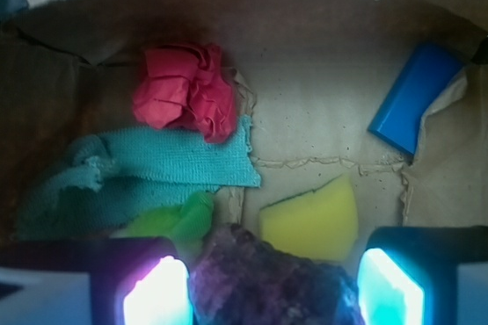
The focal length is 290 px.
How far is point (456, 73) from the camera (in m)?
0.160
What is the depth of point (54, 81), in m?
0.144
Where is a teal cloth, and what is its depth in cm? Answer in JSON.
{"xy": [112, 193], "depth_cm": 17.8}
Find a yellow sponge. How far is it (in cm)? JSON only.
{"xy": [312, 225], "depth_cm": 16.1}
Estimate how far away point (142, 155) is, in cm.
17.5
